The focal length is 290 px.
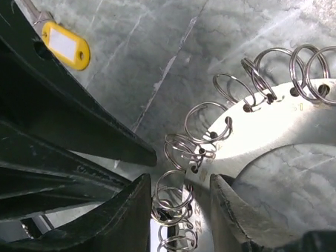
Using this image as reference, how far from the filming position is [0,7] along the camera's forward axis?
4.63 inches

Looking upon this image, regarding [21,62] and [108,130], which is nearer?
[21,62]

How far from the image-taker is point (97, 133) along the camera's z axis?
155mm

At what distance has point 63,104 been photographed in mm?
139

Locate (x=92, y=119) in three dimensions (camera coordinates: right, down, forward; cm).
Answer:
(-3.7, -0.3, 14.6)

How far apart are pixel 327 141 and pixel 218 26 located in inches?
2.91

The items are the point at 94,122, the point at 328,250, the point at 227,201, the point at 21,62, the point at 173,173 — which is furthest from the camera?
the point at 173,173

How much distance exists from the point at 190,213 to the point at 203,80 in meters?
0.076

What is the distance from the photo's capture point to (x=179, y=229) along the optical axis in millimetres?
173

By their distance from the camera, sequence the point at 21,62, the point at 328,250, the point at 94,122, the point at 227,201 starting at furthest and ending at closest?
the point at 94,122, the point at 21,62, the point at 227,201, the point at 328,250

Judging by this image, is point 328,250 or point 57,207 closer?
point 328,250

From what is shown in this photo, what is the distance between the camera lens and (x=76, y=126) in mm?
152

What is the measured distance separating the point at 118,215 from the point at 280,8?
10.7 centimetres

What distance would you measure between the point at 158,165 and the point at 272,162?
7.0cm

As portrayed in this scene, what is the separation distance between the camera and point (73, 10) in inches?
8.10

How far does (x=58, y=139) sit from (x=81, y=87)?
3.6 cm

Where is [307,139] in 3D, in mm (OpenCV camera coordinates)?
(61, 6, 124)

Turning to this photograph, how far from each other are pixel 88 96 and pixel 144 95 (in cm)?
3.9

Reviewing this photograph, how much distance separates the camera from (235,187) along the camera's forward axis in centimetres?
14.8

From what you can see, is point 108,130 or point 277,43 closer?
point 277,43

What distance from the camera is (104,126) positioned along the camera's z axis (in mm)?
150

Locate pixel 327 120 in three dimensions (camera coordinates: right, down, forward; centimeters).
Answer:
(6.7, -0.2, 11.8)

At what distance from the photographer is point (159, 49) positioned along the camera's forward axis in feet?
0.546
